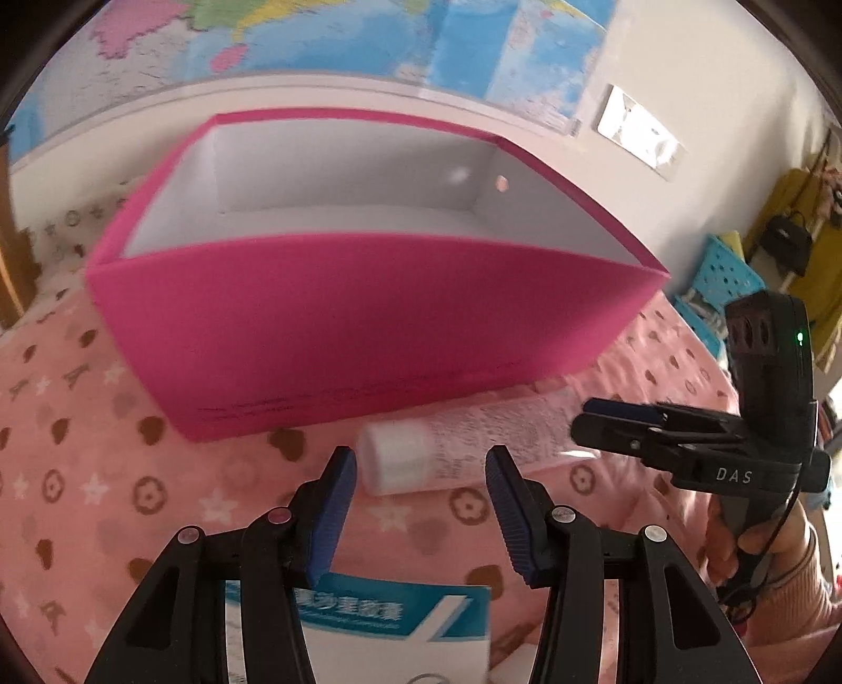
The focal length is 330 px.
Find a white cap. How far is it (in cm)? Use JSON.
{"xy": [396, 452], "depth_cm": 12.8}
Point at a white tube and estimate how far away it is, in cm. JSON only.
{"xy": [434, 452], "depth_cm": 13.5}
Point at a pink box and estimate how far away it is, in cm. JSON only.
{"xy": [305, 267], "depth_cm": 8.3}
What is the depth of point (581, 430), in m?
0.159
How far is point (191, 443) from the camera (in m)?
0.129
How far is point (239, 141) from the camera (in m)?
0.196
